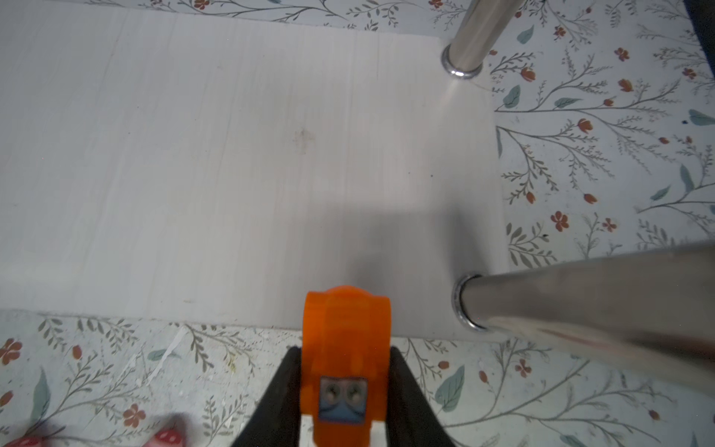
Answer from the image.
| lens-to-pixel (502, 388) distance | 0.19 m |
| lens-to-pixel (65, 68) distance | 0.17 m |
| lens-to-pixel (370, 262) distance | 0.14 m |
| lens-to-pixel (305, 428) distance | 0.18 m |
